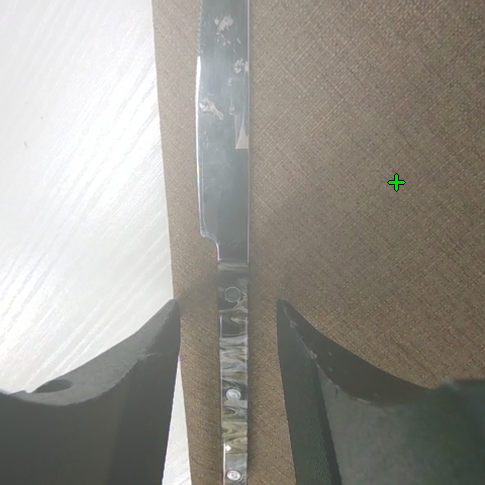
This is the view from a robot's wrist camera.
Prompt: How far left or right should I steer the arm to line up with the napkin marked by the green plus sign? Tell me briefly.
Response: About 0.058 m right.

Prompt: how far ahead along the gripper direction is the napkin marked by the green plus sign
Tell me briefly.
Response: 0.021 m along the approach axis.

